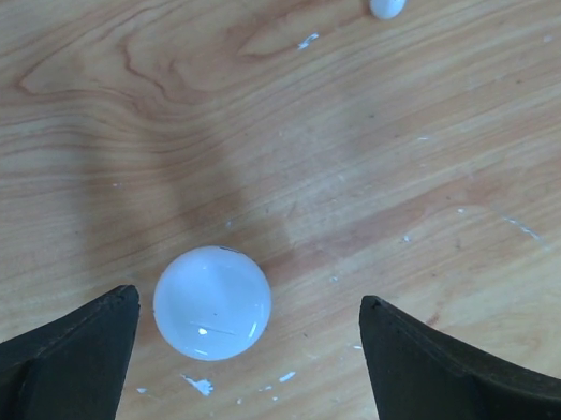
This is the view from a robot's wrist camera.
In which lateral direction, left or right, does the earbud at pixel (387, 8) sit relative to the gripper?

right

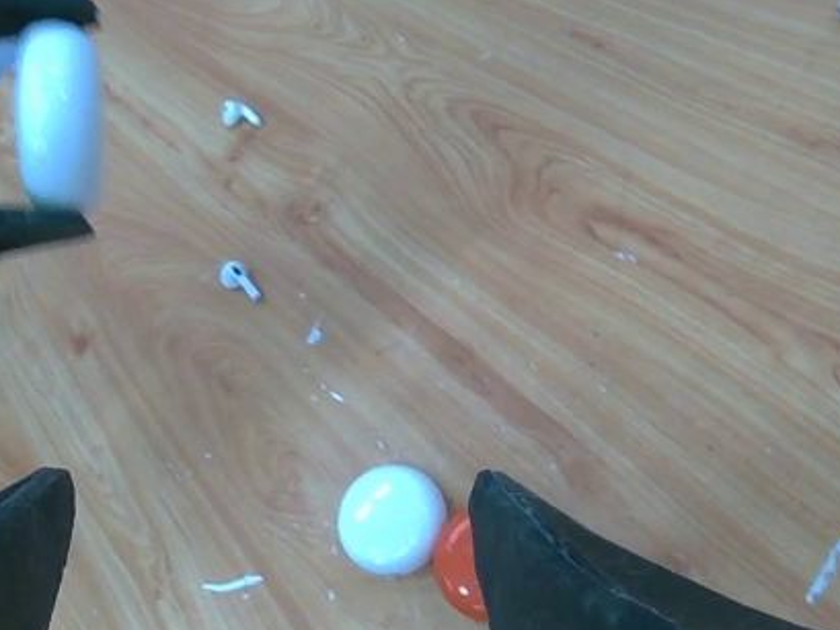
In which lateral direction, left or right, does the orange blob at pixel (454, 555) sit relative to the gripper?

right

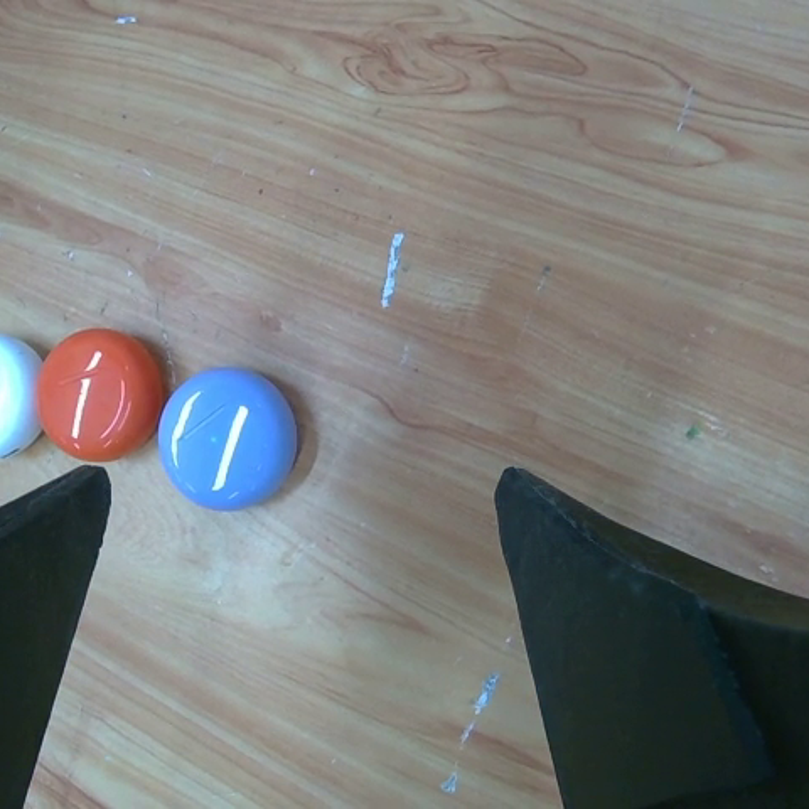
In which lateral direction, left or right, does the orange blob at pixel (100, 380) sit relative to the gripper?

left

